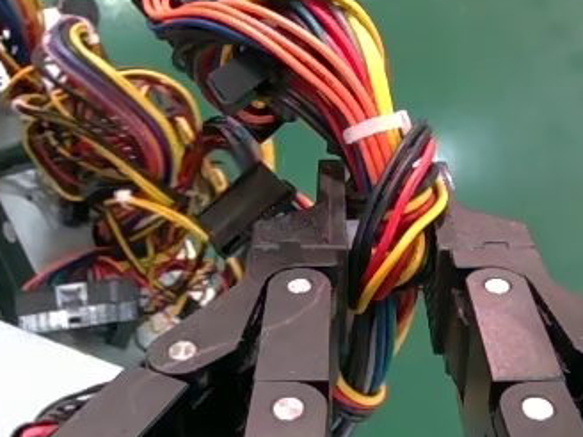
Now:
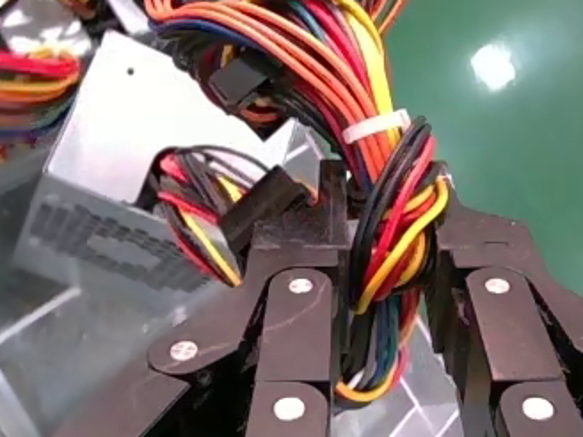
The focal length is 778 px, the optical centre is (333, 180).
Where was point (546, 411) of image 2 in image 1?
on the gripper
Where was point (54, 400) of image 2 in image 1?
out of view
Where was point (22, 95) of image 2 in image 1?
out of view
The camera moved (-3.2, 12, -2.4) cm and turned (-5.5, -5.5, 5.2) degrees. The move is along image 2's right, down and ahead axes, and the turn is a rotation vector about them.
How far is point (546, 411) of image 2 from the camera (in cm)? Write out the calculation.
Match in image 1: it moves with the camera, so can't triangulate
Estimated depth: about 8.8 cm
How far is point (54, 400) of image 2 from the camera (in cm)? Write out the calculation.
Match in image 1: out of view, so can't triangulate
Estimated depth: about 41.8 cm
